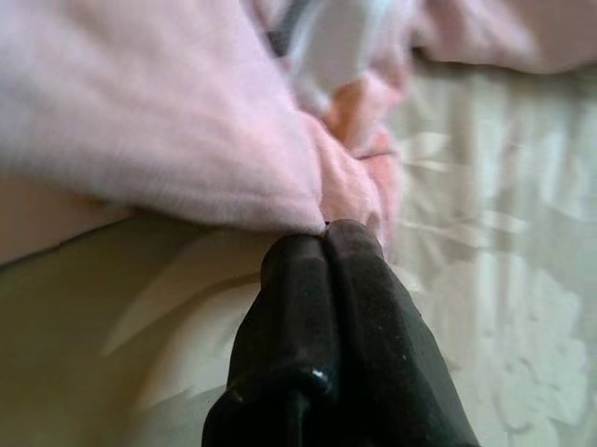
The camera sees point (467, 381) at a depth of 16.3cm.
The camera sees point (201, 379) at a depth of 11.8cm.
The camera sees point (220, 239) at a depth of 12.4cm.
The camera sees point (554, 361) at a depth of 18.8cm.
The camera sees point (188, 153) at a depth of 6.3cm.
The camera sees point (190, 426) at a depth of 11.6cm.
